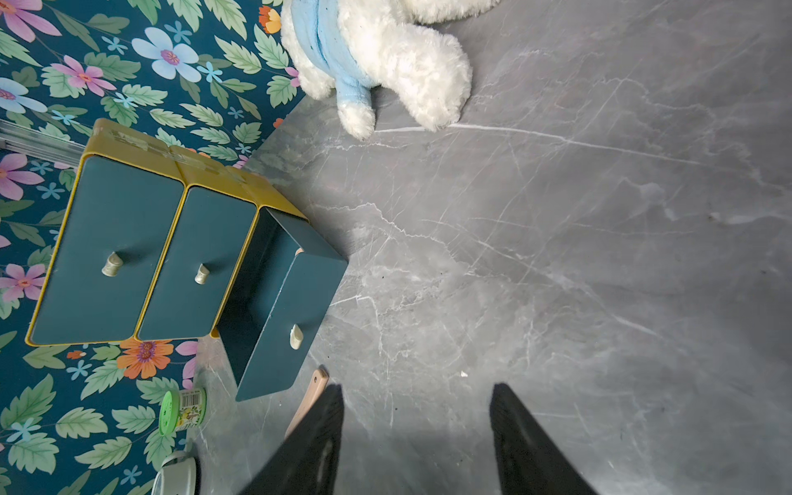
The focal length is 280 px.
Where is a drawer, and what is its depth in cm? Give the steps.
Location: (215, 219)
Opposite edges: (174, 338), (224, 194)
Size in pixels = √((224 − 174)² + (338 − 194)²) = 152 px
Real size ≈ 18.2 cm
Distance = focal length × real size ÷ size in pixels = 280 × 18.2 ÷ 152 = 33.5 cm
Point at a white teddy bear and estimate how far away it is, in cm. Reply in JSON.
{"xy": [356, 45], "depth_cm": 27.8}
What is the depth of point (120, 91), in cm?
49.6
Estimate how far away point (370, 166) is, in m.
0.359
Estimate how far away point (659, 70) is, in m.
0.186
